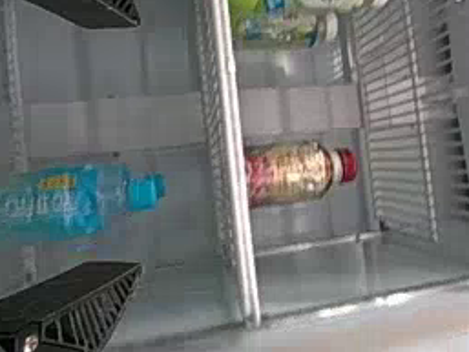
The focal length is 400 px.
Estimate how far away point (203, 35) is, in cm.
63.7
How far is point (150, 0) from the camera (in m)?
0.666
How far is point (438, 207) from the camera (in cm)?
73.3
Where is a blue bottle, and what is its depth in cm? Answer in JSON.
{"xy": [57, 203], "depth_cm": 32.8}
